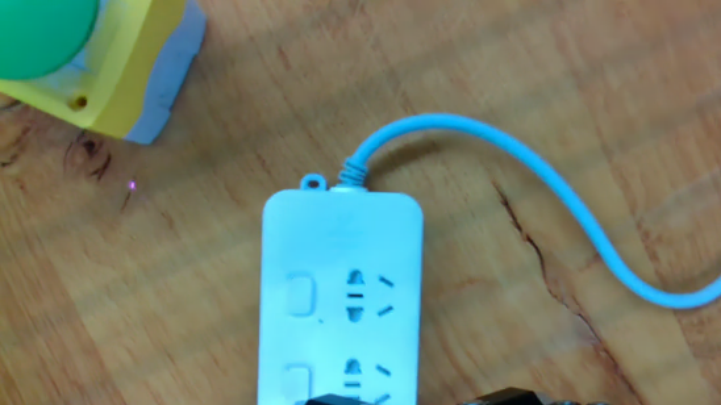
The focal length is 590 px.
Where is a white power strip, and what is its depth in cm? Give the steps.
Position in the image: (344, 234)
Edges: (260, 294), (419, 300)
Size in pixels = sqrt((419 - 260)^2 + (300 - 294)^2) = 159 px
Real size ≈ 7.4 cm
Depth = focal length * real size / size in pixels = 590 * 7.4 / 159 = 27.5 cm
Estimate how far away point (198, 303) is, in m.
0.301
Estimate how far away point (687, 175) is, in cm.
31.8
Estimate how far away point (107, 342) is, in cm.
29.9
